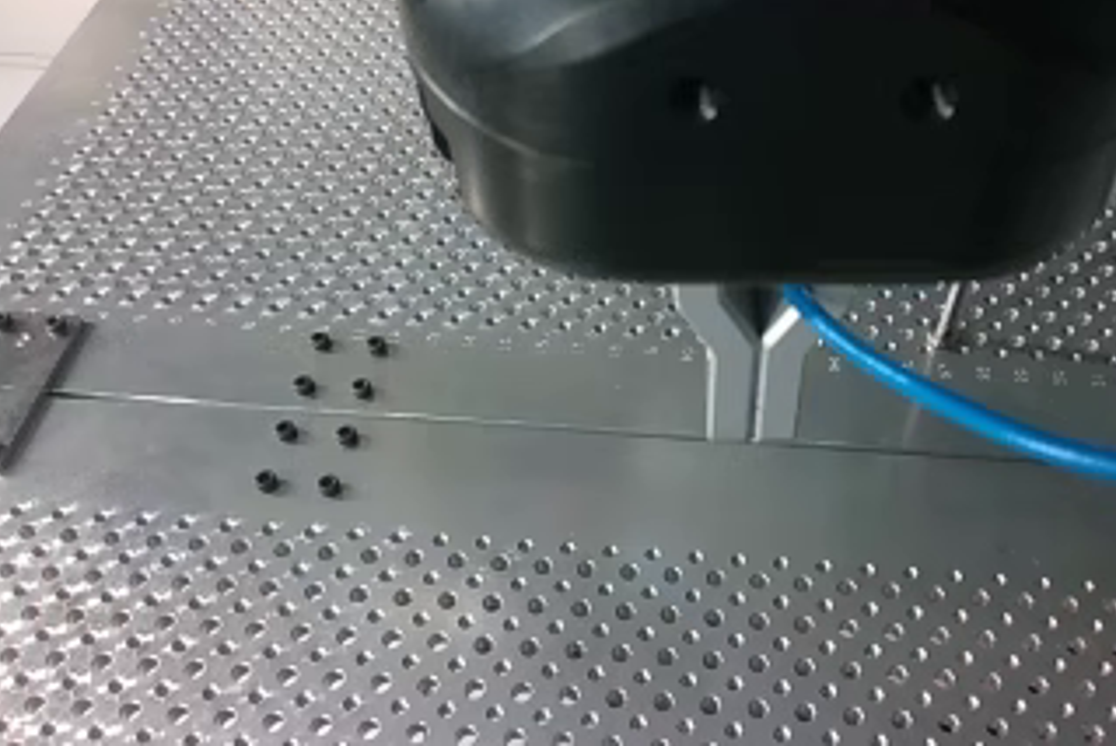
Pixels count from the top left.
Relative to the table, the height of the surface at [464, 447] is 0 centimeters.
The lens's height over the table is 44 centimeters.
